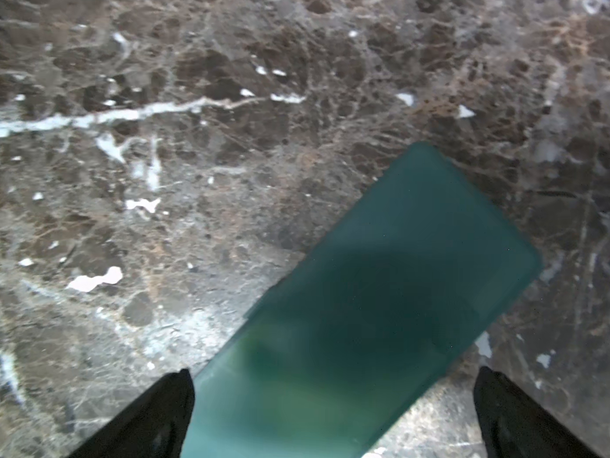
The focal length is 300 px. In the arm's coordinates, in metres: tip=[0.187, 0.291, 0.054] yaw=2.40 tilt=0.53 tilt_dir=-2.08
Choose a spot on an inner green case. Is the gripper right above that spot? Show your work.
Inner green case: pixel (346, 341)
Going straight down, the gripper lands at: (343, 333)
Error right in the picture ≈ 0.001 m
Error up in the picture ≈ -0.003 m
Picture right, in the arm's axes = (cos(yaw), sin(yaw)) = (cos(2.40), sin(2.40)) = (-0.737, 0.675)
Picture up, in the arm's axes = (-sin(yaw), cos(yaw)) = (-0.675, -0.737)
Move = error right · picture right + error up · picture up = 0.001 · (-0.737, 0.675) + (-0.003) · (-0.675, -0.737) = (0.001, 0.003) m
New position = tip + move = (0.187, 0.291) + (0.001, 0.003) = (0.188, 0.294) m
Distance to move = √(0.001² + 0.003²) = 0.003 m
Lined up (within 0.02 m)? 0.003 < 0.02, so yes
